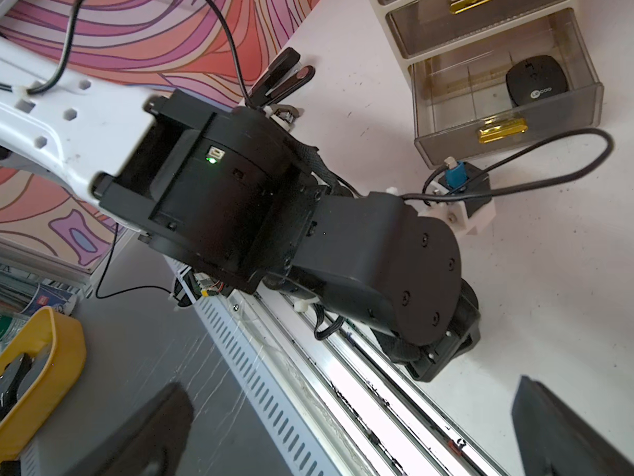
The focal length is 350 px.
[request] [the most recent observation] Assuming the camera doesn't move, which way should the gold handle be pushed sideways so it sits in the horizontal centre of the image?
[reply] Left
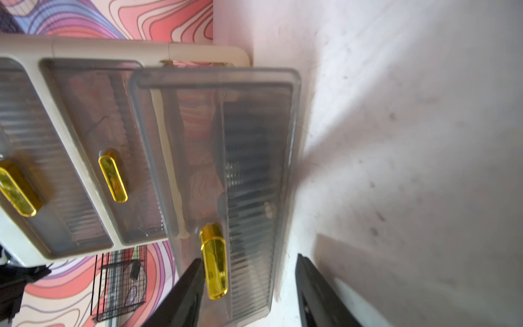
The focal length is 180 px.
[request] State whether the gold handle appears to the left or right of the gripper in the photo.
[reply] Left
